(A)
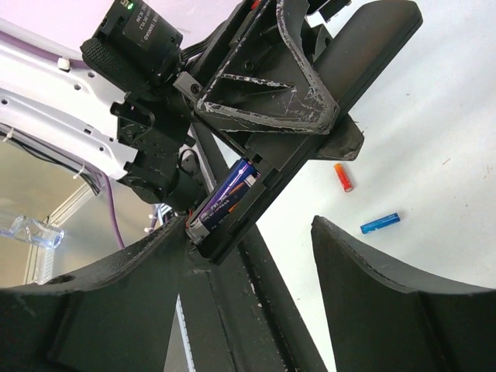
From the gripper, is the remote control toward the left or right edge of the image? Right
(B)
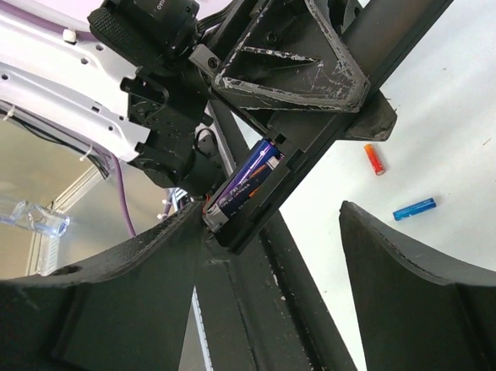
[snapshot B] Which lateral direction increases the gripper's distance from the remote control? Left
